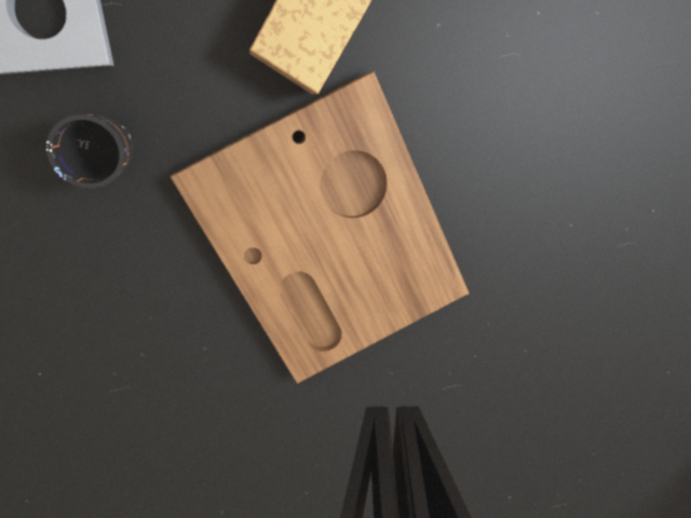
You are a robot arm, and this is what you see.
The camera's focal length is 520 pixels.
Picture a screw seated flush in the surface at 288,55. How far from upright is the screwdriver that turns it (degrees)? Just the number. 0
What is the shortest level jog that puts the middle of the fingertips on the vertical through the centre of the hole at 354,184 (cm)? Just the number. 3.8
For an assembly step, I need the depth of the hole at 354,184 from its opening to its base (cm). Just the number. 0.7
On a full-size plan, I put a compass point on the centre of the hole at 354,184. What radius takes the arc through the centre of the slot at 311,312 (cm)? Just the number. 8.7
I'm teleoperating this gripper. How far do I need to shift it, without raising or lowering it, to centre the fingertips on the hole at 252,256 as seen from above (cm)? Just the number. 4.2
